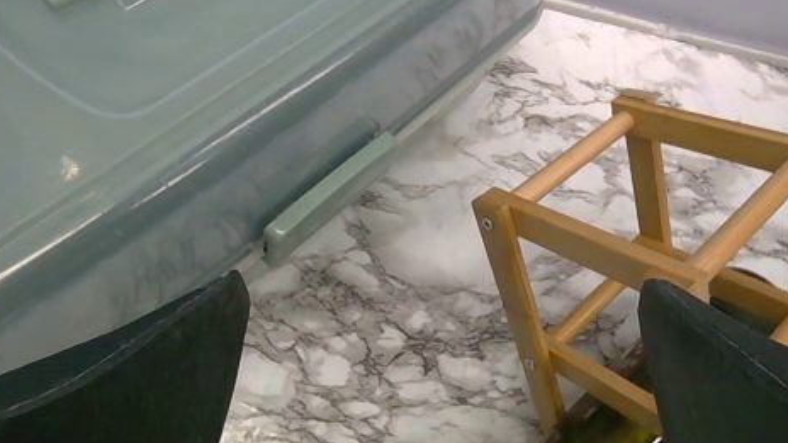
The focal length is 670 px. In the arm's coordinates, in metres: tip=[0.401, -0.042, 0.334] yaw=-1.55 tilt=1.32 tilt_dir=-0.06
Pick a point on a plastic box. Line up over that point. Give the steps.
Plastic box: pixel (201, 5)
Where the gripper would land: (313, 440)
Error right in the picture ≈ -0.080 m
Error up in the picture ≈ 0.148 m
Picture right, in the arm's axes = (cos(yaw), sin(yaw)) = (cos(-1.55), sin(-1.55)) = (0.021, -1.000)
Picture up, in the arm's axes = (-sin(yaw), cos(yaw)) = (1.000, 0.021)
Move = error right · picture right + error up · picture up = -0.080 · (0.021, -1.000) + 0.148 · (1.000, 0.021) = (0.146, 0.083) m
Goal = tip + move = (0.401, -0.042) + (0.146, 0.083) = (0.547, 0.041) m
Length of the move = √(0.146² + 0.083²) = 0.168 m
Lined up already (within 0.02 m)? 0.168 ≥ 0.02, so no
